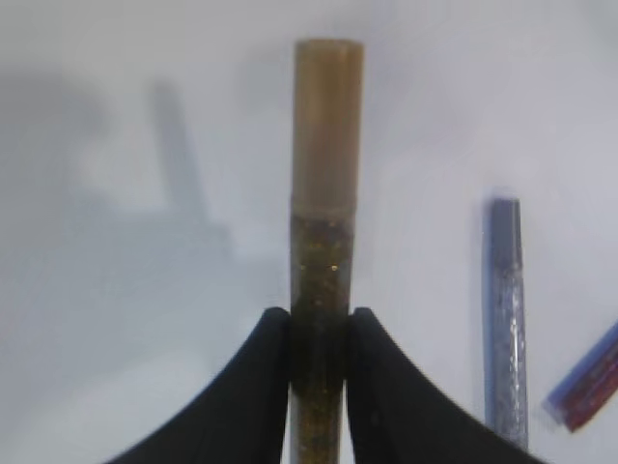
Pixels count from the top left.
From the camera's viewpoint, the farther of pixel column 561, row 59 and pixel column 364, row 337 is pixel column 561, row 59.
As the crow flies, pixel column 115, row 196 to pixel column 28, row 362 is three inches.
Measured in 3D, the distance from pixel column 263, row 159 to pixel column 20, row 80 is four inches.
